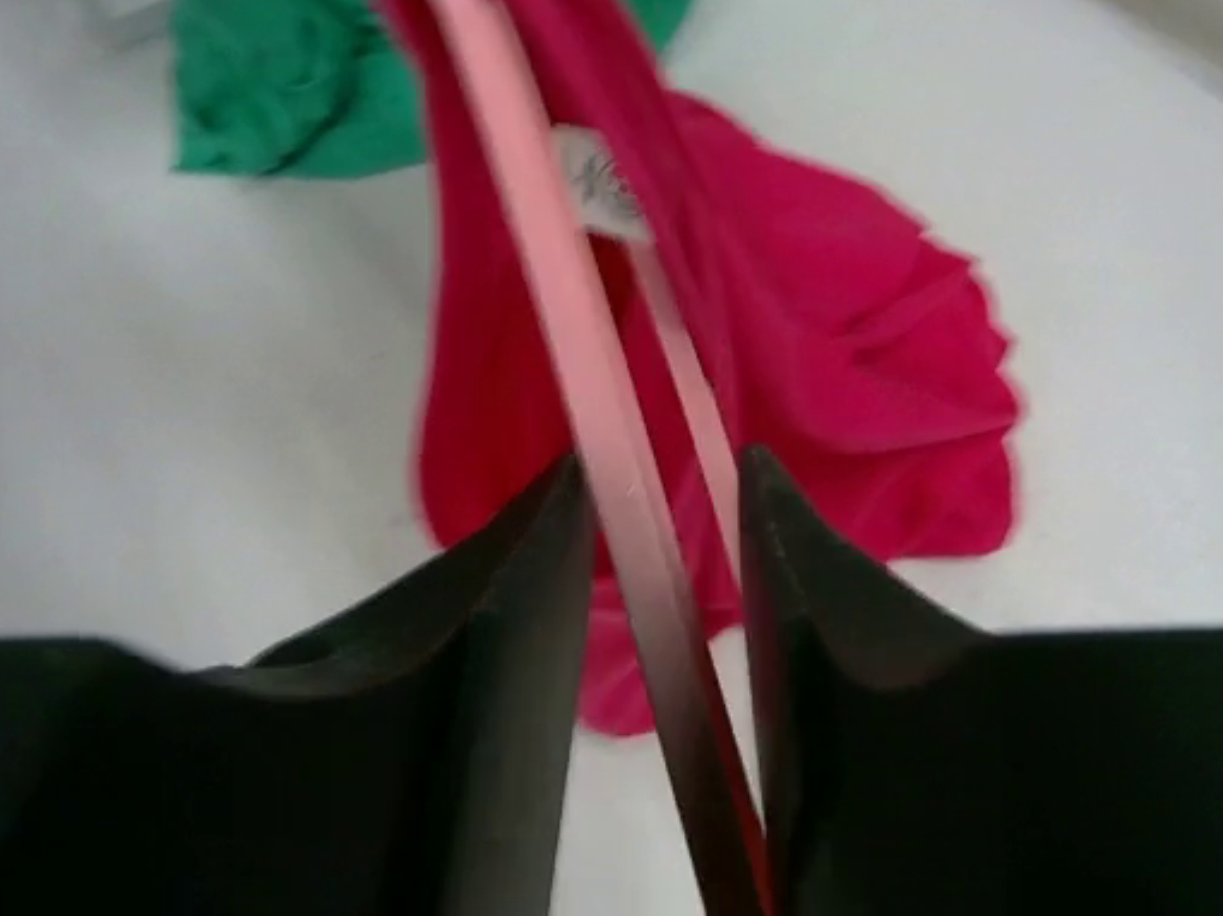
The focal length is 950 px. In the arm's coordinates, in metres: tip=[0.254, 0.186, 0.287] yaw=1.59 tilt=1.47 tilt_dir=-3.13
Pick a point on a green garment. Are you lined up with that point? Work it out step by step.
Green garment: at (296, 85)
Spot straight below the gripper: (672, 780)
Gap right in the picture ≈ -0.203 m
Gap up in the picture ≈ 0.335 m
Picture right, in the arm's axes = (cos(yaw), sin(yaw)) = (cos(1.59), sin(1.59)) = (-0.019, 1.000)
Picture up, in the arm's axes = (-sin(yaw), cos(yaw)) = (-1.000, -0.019)
Move = gap right × picture right + gap up × picture up = -0.203 × (-0.019, 1.000) + 0.335 × (-1.000, -0.019) = (-0.331, -0.209) m
New position = tip + move = (0.254, 0.186) + (-0.331, -0.209) = (-0.077, -0.023) m
Length of the move = √((-0.331)² + (-0.209)²) = 0.391 m
Lined up (within 0.02 m)? 0.391 ≥ 0.02, so no
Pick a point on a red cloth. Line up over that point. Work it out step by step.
Red cloth: at (846, 340)
Spot straight below the gripper: (672, 780)
Gap right in the picture ≈ 0.075 m
Gap up in the picture ≈ 0.166 m
Picture right, in the arm's axes = (cos(yaw), sin(yaw)) = (cos(1.59), sin(1.59)) = (-0.019, 1.000)
Picture up, in the arm's axes = (-sin(yaw), cos(yaw)) = (-1.000, -0.019)
Move = gap right × picture right + gap up × picture up = 0.075 × (-0.019, 1.000) + 0.166 × (-1.000, -0.019) = (-0.167, 0.072) m
New position = tip + move = (0.254, 0.186) + (-0.167, 0.072) = (0.087, 0.258) m
Length of the move = √((-0.167)² + 0.072²) = 0.182 m
Lined up already (within 0.02 m)? 0.182 ≥ 0.02, so no
